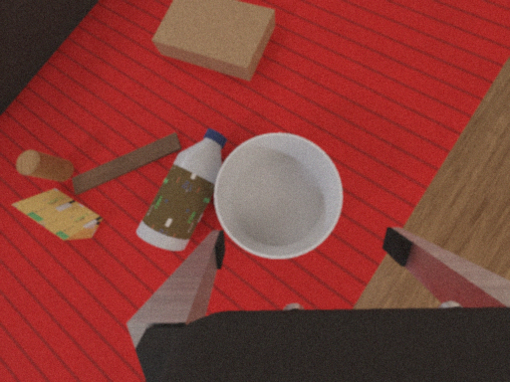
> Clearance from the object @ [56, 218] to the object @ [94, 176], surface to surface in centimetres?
1.1
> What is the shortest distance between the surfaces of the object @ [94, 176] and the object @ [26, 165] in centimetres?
0.8
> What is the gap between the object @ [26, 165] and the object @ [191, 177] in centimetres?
17.8
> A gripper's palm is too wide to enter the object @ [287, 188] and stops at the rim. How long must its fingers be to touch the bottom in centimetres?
6.5
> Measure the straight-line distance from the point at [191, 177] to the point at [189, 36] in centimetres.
24.3
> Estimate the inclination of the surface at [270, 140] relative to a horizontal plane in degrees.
89
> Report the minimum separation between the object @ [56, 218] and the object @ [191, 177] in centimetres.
9.7
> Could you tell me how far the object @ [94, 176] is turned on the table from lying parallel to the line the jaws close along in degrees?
21
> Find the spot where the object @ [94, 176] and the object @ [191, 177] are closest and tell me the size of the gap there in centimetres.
3.5
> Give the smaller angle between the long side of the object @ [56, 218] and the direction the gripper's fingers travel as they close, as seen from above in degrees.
28
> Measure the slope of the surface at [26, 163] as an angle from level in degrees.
0
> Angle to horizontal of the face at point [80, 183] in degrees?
0
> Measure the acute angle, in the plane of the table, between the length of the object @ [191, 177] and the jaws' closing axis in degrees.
63
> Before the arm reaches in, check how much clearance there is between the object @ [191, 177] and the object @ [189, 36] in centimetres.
11.2
